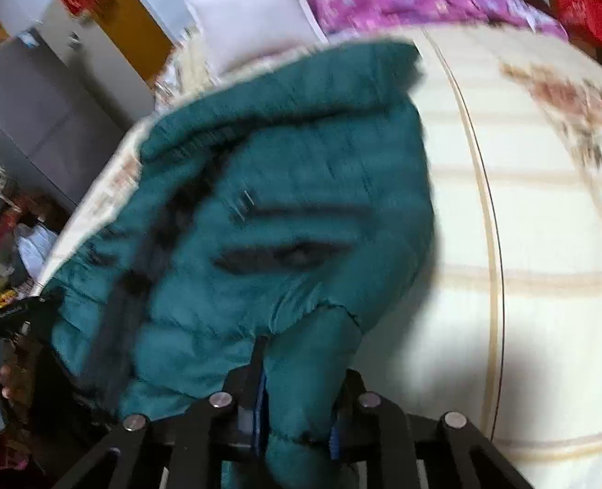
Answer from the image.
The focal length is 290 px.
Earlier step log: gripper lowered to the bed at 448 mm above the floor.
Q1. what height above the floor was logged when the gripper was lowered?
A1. The logged height was 448 mm above the floor.

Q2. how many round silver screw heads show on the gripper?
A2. Four

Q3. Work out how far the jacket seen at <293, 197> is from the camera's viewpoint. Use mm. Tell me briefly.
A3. 212 mm or so.

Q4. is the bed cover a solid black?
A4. No, it's cream with a pattern

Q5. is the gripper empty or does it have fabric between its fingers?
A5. Fabric between its fingers

